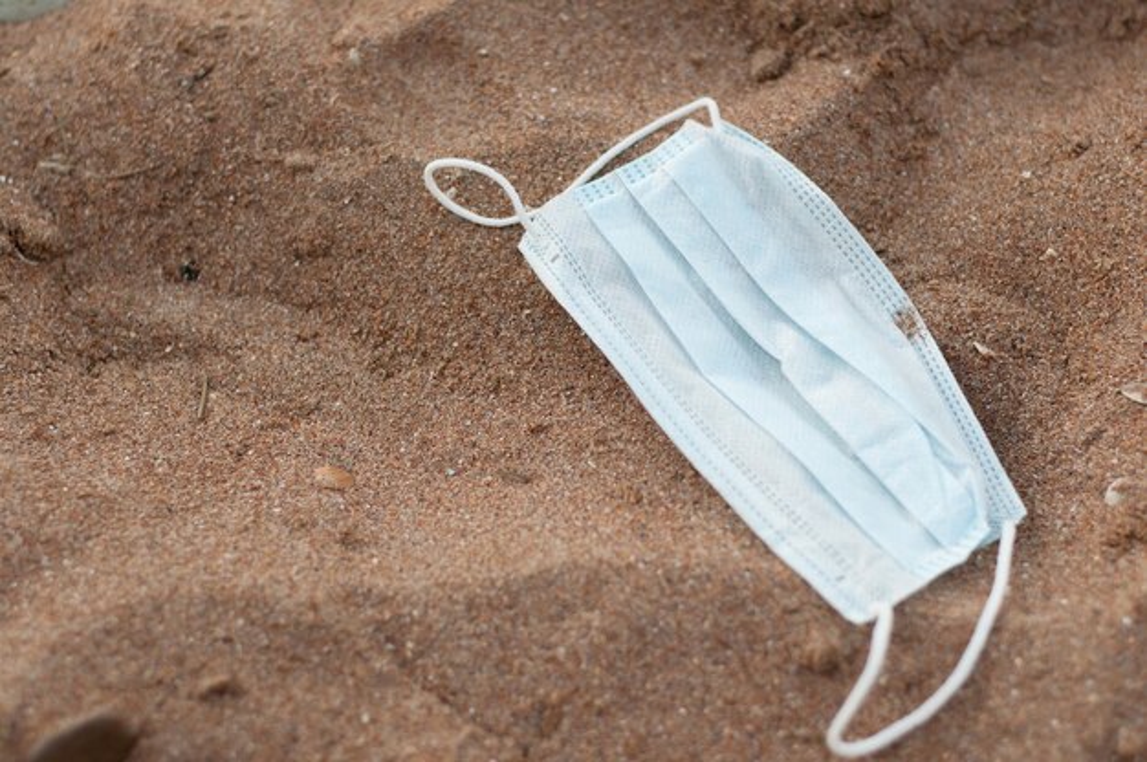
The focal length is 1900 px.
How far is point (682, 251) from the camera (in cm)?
63.7
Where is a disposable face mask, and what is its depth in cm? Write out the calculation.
Position in the image: (777, 369)
Endpoints: (607, 154), (986, 638)
Size in pixels = √((986 − 607)² + (638 − 154)²) = 615 px
Physical size ≈ 20.1 cm
Distance from the camera = focal length × physical size ÷ size in pixels = 1900 × 20.1 ÷ 615 = 62.1 cm
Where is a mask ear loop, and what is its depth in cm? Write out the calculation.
Position in the image: (583, 178)
Endpoints: (444, 204), (719, 112)
Size in pixels = √((719 − 444)² + (204 − 112)²) = 290 px
Physical size ≈ 9.9 cm
Distance from the camera = focal length × physical size ÷ size in pixels = 1900 × 9.9 ÷ 290 = 64.9 cm
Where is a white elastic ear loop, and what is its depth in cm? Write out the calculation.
Position in the image: (940, 691)
Endpoints: (836, 753), (1014, 524)
Size in pixels = √((1014 − 836)² + (753 − 524)²) = 290 px
Physical size ≈ 8.4 cm
Distance from the camera = focal length × physical size ÷ size in pixels = 1900 × 8.4 ÷ 290 = 55.0 cm
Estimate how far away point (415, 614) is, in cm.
57.3
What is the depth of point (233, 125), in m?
0.69
